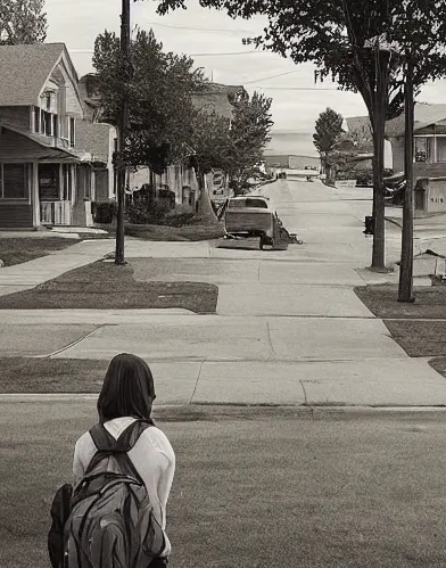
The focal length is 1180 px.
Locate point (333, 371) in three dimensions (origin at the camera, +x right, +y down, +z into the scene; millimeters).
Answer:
(1311, 1035, 13952)

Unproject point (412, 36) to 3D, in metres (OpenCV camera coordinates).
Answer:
(3.26, -4.24, 20.14)

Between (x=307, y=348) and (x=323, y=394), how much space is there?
378cm

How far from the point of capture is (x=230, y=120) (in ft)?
215

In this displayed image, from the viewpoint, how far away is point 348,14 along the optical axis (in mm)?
26366

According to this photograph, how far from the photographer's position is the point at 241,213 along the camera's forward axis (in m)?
38.0

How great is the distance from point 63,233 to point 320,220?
54.6ft

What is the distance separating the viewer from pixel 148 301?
21.4m

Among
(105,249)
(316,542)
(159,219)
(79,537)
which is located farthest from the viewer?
(159,219)

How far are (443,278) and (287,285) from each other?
3470 mm

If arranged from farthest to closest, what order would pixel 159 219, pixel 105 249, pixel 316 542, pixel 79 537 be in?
pixel 159 219
pixel 105 249
pixel 316 542
pixel 79 537

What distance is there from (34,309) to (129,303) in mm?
1785

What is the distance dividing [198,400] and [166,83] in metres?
35.1

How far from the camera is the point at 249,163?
65415mm

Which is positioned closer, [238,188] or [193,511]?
[193,511]

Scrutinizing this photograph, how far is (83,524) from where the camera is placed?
160 inches

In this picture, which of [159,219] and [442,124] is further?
[442,124]

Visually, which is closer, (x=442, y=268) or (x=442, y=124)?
(x=442, y=268)

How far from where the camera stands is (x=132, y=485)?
4.18 metres

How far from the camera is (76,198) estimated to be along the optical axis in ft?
156

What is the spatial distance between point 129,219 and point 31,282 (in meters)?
24.6

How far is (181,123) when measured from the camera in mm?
45717

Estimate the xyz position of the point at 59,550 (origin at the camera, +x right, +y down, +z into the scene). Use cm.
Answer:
(-57, 93, 414)
